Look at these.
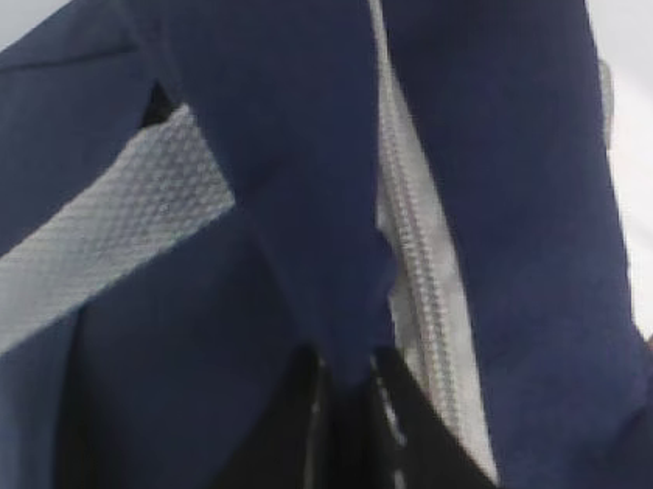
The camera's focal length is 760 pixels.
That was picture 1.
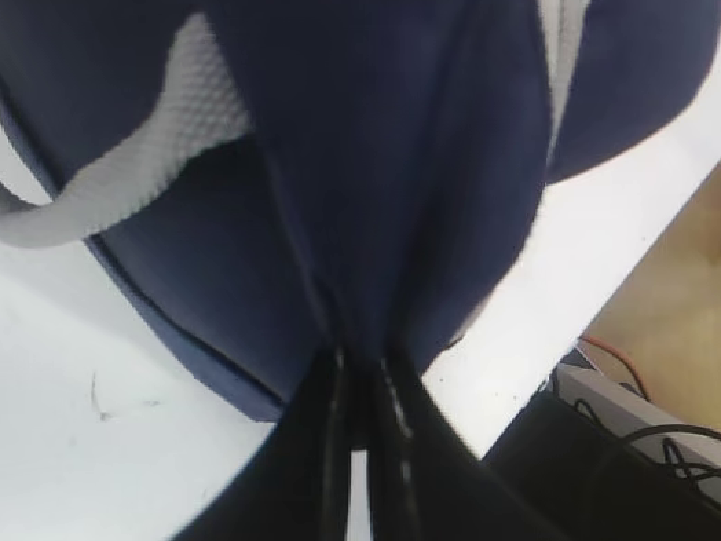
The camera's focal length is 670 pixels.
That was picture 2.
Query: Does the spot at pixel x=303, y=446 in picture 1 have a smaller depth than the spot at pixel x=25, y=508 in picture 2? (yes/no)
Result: yes
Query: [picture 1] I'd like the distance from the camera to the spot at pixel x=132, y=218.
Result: 114 mm
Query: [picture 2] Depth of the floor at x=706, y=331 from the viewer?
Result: 1253 mm
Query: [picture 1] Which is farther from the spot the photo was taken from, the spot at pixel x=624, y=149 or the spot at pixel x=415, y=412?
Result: the spot at pixel x=624, y=149
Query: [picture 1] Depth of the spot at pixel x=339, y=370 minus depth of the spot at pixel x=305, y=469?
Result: 22 mm
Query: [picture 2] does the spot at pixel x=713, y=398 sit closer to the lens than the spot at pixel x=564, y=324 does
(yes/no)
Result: no
